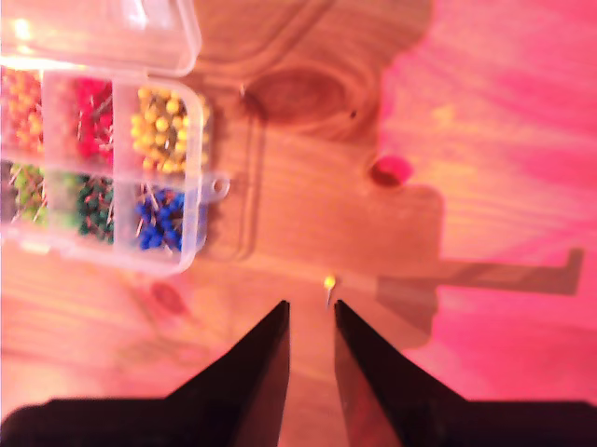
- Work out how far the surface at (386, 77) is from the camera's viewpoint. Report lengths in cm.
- Estimated at 13.5 centimeters.
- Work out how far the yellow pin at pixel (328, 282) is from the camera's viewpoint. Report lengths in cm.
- Estimated at 15.8 centimeters.
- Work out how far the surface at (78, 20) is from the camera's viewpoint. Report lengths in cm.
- Estimated at 14.6 centimeters.
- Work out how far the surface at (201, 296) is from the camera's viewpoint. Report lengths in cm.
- Estimated at 17.0 centimeters.
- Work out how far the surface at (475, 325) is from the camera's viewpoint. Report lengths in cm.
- Estimated at 15.4 centimeters.
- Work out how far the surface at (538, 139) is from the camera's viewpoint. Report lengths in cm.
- Estimated at 13.3 centimeters.
